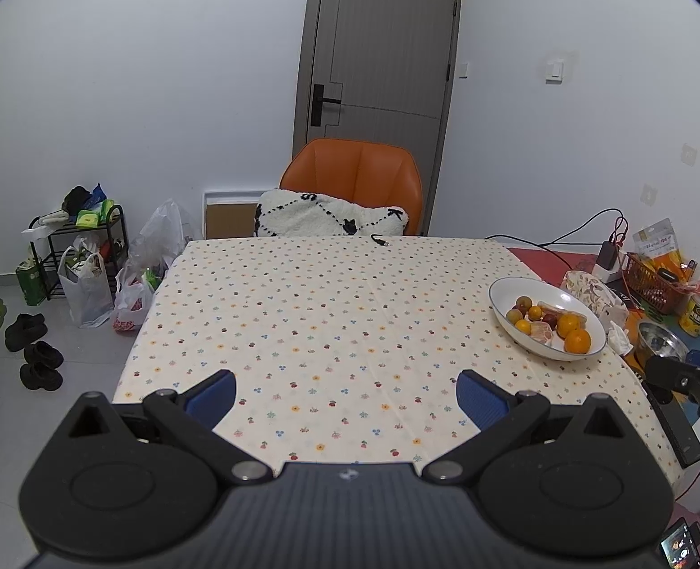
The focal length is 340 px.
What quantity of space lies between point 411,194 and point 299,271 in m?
0.615

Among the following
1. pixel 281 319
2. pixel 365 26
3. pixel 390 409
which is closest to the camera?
pixel 390 409

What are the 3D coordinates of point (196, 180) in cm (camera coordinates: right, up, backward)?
(-83.7, 57.5, -163.2)

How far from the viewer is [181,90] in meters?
1.366

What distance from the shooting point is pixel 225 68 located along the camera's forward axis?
1.379m

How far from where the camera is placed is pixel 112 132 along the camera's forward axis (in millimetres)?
1345

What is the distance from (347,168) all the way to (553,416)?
1.113 metres

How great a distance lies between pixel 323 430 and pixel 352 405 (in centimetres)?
4.3

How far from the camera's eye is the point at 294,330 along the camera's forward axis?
41.2 cm

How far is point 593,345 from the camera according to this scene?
39.3 centimetres

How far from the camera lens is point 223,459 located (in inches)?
2.39

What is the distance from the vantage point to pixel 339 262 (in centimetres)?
58.8

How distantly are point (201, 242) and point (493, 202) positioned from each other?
1329mm

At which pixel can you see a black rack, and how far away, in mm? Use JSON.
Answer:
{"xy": [112, 242], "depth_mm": 1461}

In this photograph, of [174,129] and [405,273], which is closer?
[405,273]

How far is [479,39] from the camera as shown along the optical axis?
1332 millimetres

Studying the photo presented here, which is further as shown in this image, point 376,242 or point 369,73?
point 369,73

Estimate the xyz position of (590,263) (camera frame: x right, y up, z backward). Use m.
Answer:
(0.691, 0.066, -0.784)
